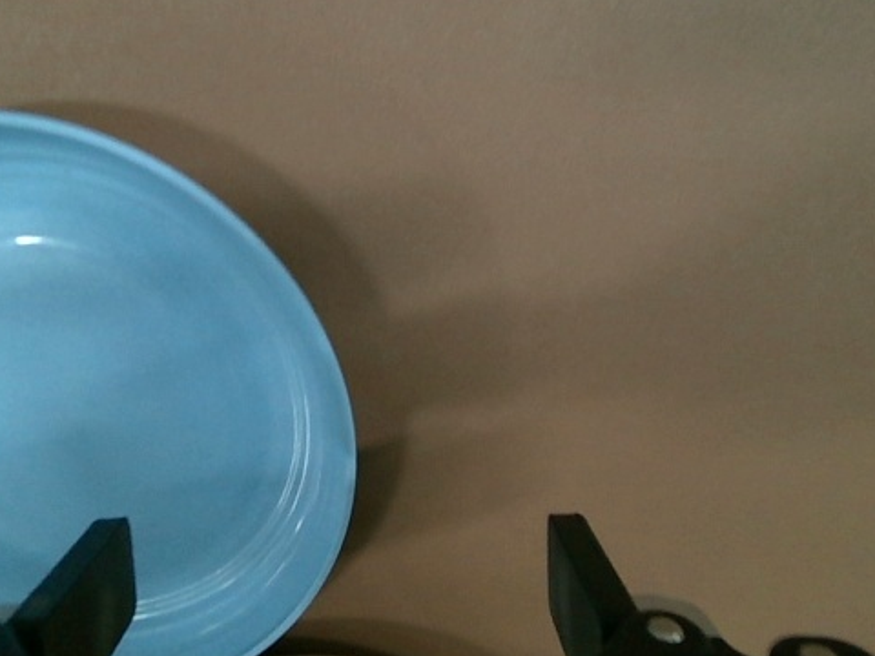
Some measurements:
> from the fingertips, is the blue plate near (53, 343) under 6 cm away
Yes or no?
no
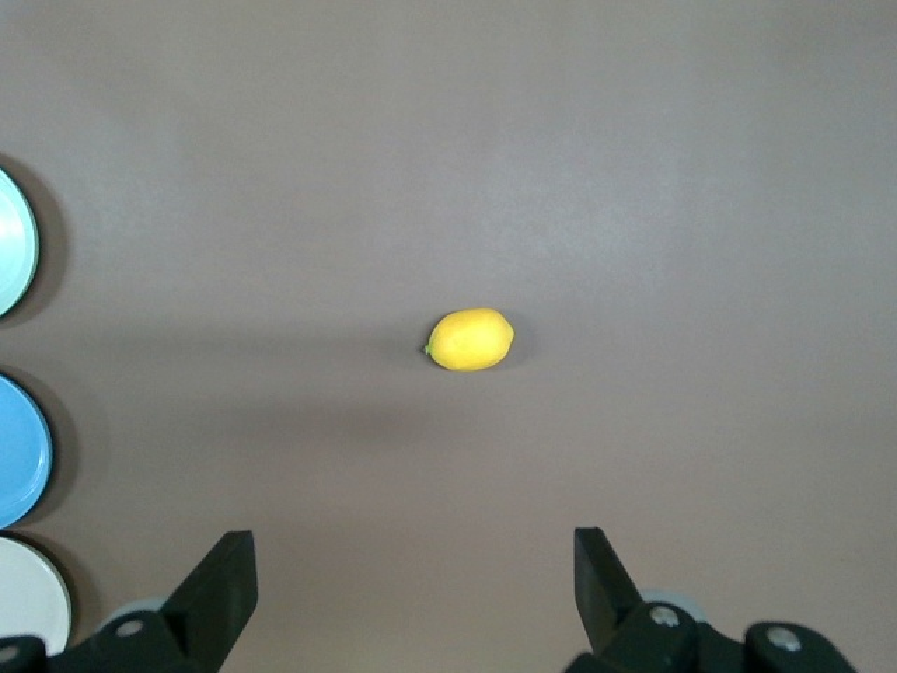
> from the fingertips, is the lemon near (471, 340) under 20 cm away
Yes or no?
no
